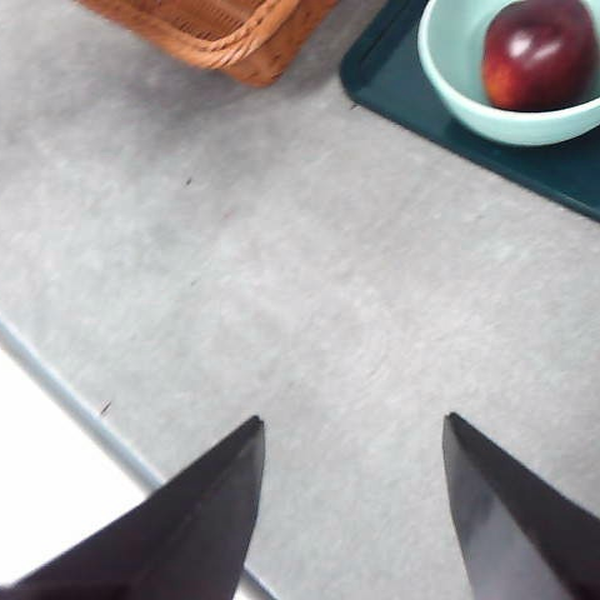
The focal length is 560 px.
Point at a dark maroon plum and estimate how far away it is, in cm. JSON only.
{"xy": [539, 51], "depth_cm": 28.0}
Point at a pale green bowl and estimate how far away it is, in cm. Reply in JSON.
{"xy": [541, 118], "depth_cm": 26.8}
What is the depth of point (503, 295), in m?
0.301
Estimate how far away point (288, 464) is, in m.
0.300
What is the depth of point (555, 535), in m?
0.075
